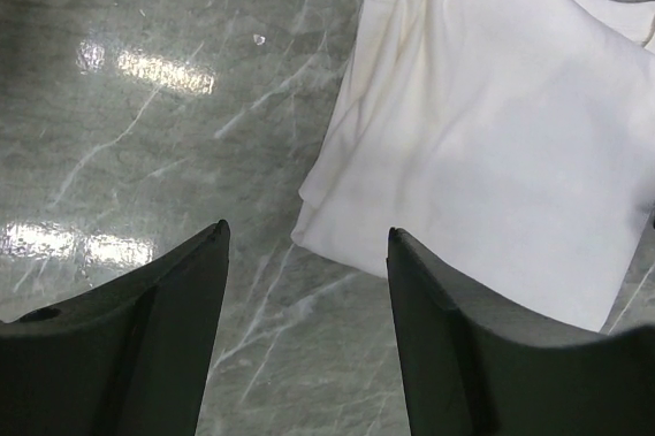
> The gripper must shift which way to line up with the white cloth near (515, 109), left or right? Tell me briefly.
Hmm, right.
